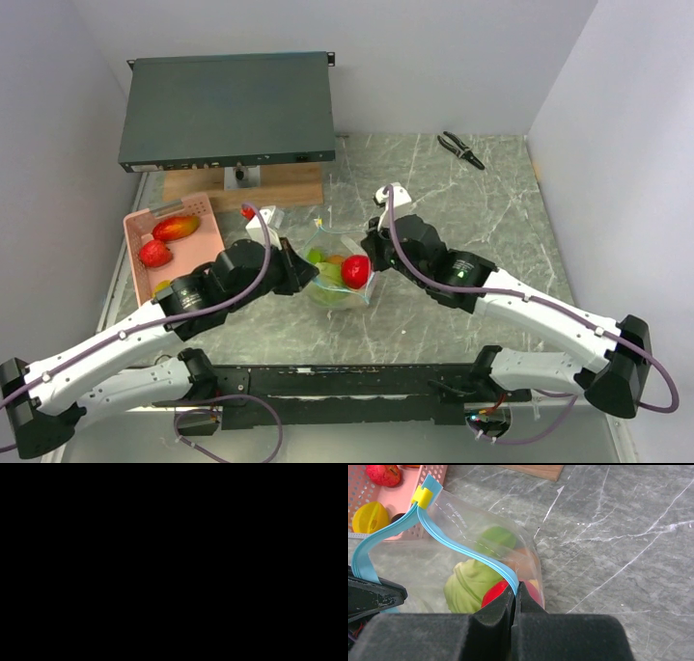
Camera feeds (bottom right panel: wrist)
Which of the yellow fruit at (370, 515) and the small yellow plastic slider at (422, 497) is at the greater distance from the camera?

the yellow fruit

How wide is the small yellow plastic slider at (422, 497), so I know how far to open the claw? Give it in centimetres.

1.2 centimetres

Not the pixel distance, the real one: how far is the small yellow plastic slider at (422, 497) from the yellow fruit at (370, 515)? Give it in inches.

17.0 inches

